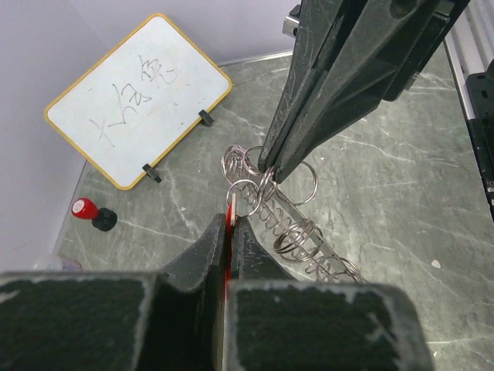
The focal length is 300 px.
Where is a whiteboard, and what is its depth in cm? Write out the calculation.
Location: (139, 97)
Endpoints: (82, 155), (194, 45)
Apparent size = √((194 - 82)² + (155 - 45)²) = 157 px
Physical size ≈ 29.9 cm
Distance from the camera = focal length · physical size / apparent size = 300 · 29.9 / 157 = 57.1 cm
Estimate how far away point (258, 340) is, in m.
0.031
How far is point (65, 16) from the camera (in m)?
0.624
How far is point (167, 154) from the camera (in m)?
0.598
